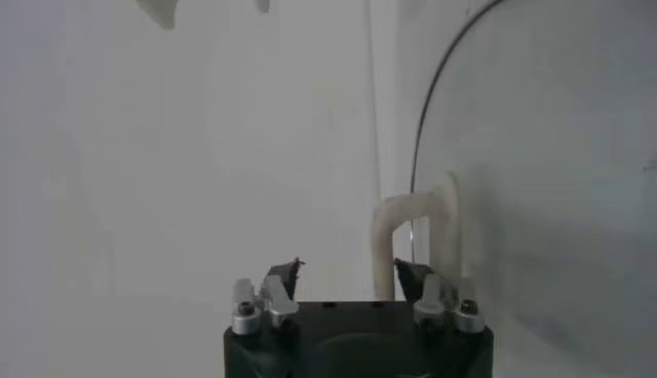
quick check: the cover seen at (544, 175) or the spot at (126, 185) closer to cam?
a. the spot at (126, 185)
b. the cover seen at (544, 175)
b
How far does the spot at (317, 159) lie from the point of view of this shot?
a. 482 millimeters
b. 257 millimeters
a
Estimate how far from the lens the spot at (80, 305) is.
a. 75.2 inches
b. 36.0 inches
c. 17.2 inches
c
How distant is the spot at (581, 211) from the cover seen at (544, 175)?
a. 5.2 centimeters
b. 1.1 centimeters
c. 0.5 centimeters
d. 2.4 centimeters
d
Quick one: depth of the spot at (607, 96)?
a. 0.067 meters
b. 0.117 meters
b
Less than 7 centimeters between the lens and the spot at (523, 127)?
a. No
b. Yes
a
